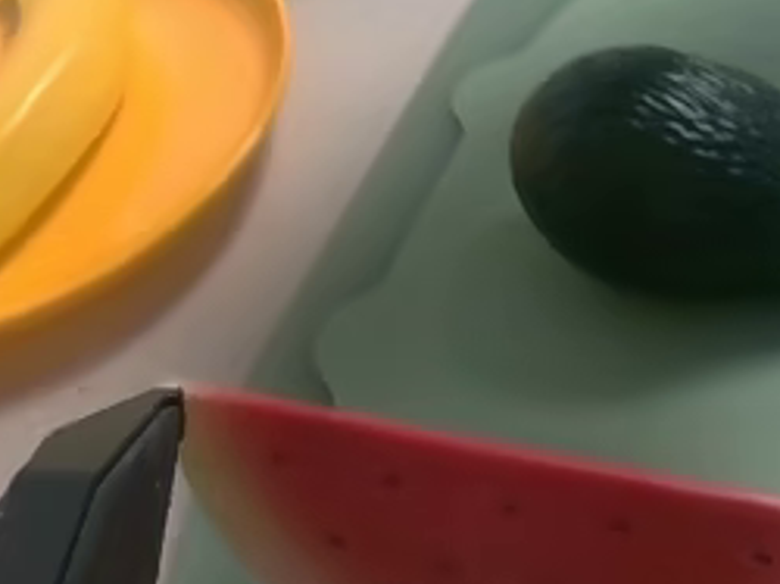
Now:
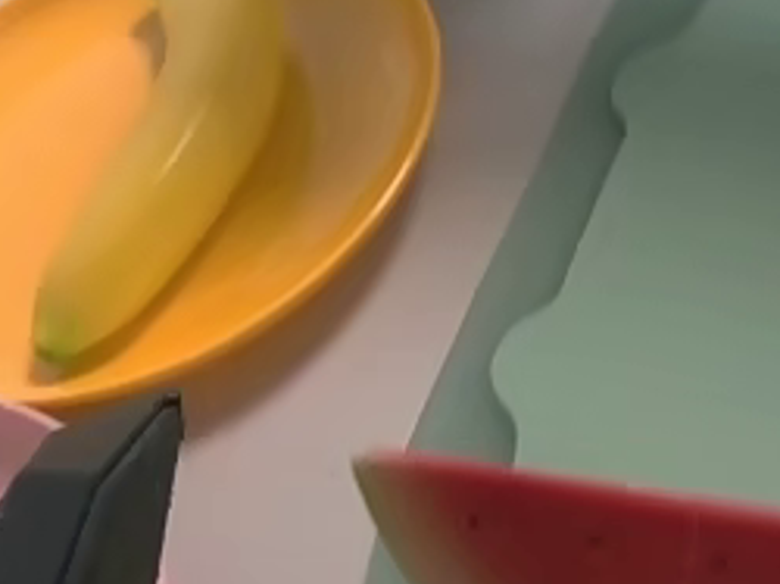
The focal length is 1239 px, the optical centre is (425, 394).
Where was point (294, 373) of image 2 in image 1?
[122, 340]
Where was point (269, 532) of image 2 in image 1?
hidden
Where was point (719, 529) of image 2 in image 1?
[506, 469]
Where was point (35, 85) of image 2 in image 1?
out of view
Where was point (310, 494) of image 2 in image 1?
hidden
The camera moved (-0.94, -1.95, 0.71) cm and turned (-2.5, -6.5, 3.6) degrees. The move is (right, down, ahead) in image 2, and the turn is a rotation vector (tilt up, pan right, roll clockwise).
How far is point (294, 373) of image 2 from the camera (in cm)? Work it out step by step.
In image 1: (122, 340)
Lens distortion: small
Corrected for the turn = (122, 340) rotated by (2.5, 6.5, -3.6) degrees = (263, 302)
Parallax in y = 302 - 373 = -71 px
Pixels from centre = 302 - 394 = -92 px
Depth = (focal length * move down - pixels from centre * move ahead) / parallax = (1239 * (-1.95) - (-92) * 0.71) / (-71) = (-2416.05 - (-65.32)) / (-71) = -2350.73 / (-71) = 33.1 cm
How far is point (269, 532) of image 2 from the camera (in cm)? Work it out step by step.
In image 1: hidden, so can't triangulate
Depth ≈ 30.3 cm
